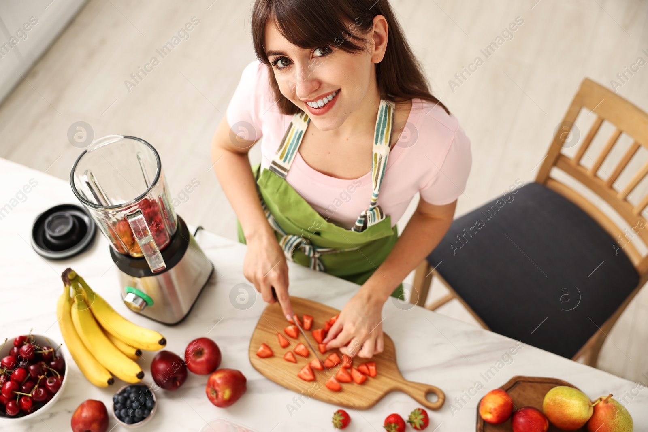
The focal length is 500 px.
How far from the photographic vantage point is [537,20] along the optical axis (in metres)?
3.20

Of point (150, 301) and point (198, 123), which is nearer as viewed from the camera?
point (150, 301)

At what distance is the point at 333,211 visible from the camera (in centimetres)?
135

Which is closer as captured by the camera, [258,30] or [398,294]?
[258,30]

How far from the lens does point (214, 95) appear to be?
9.59 feet

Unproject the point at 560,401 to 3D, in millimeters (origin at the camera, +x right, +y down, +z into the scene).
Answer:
(499, 393, 1056)

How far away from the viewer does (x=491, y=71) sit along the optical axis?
3002mm

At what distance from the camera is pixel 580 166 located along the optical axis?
162cm

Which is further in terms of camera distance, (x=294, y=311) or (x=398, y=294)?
(x=398, y=294)

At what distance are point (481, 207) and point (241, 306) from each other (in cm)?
94

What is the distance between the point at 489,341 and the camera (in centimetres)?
122

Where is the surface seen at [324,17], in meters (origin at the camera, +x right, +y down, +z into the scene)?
(0.00, -0.36, 0.90)

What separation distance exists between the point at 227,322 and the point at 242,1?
268 centimetres

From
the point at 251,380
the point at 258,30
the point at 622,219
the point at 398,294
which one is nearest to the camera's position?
the point at 258,30

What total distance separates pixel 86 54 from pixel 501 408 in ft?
9.84

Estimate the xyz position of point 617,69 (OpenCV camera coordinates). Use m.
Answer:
(1.76, -0.88, 2.99)

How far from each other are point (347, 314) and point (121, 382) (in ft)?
1.80

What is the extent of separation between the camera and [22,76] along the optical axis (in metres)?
2.89

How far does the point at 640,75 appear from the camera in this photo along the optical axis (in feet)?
9.67

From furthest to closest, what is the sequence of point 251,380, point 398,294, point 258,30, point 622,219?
point 622,219 → point 398,294 → point 251,380 → point 258,30

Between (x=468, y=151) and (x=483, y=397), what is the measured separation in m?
0.58

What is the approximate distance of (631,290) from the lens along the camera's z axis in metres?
1.56

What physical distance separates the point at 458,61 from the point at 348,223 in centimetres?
208
